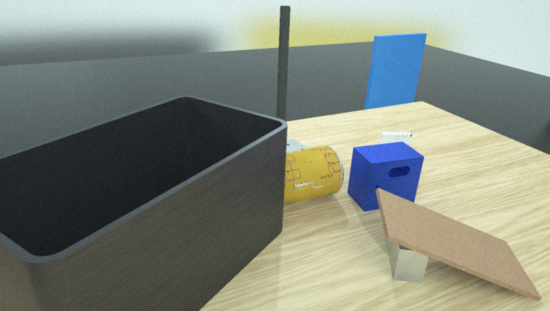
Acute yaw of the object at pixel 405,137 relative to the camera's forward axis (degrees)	86
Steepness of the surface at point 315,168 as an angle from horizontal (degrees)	48
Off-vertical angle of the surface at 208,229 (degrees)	0
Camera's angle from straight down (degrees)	63
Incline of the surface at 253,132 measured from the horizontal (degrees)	90
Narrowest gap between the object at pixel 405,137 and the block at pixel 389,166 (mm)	153
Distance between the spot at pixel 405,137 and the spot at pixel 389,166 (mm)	248
